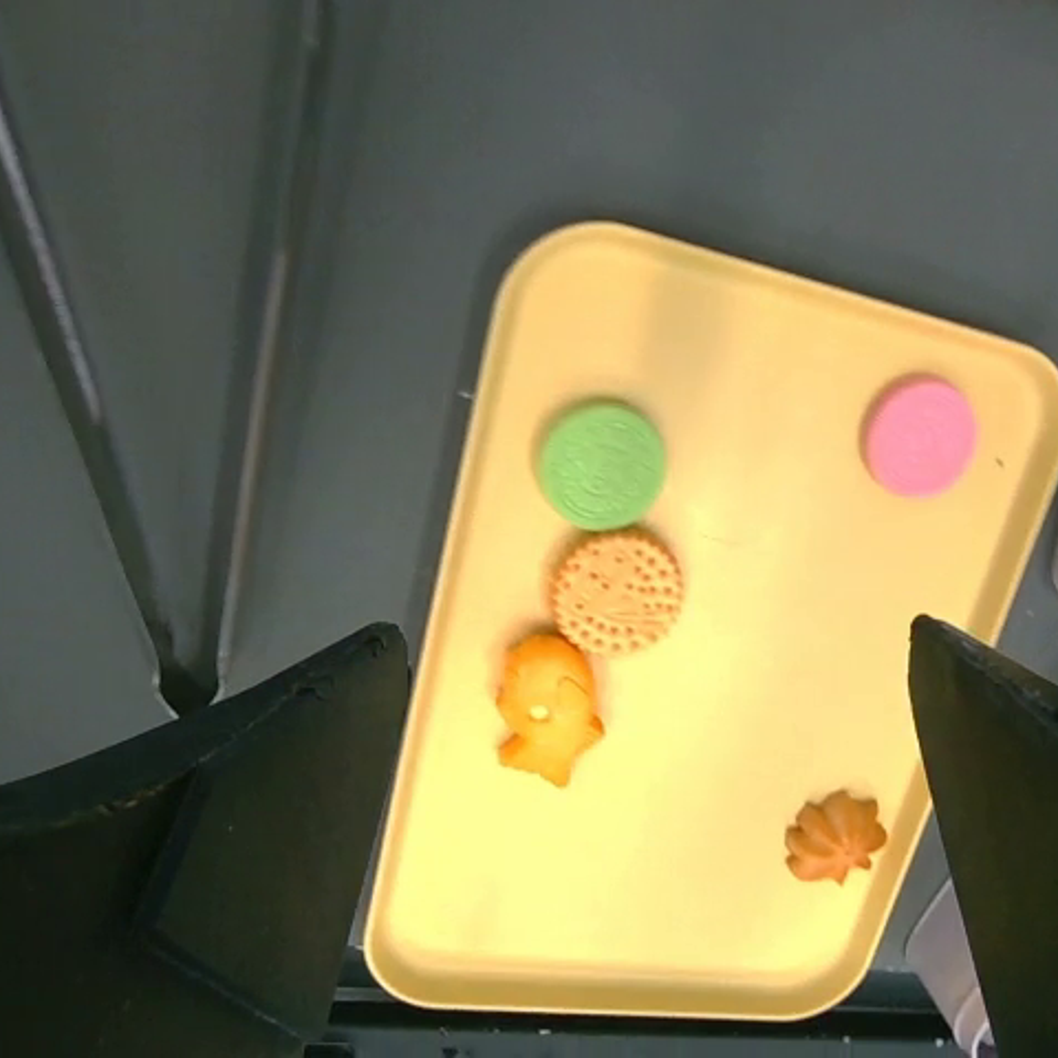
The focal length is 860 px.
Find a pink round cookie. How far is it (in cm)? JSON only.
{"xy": [918, 439], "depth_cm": 32.0}
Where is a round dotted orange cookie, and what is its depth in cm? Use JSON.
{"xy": [616, 594], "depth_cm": 30.6}
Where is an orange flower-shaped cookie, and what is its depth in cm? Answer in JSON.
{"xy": [836, 836], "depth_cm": 36.3}
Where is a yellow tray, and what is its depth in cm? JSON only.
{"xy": [629, 891], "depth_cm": 35.9}
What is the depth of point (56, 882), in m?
0.064
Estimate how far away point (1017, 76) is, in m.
0.295
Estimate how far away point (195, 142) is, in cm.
24.9
